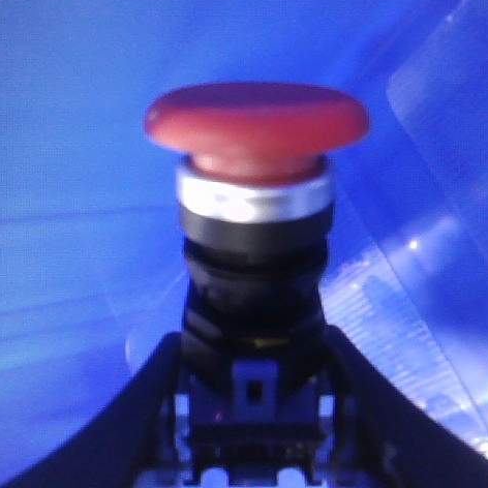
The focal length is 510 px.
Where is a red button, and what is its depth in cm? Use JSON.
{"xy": [253, 133], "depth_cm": 7.7}
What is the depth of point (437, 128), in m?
0.129
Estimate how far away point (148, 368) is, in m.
0.093
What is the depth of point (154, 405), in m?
0.080
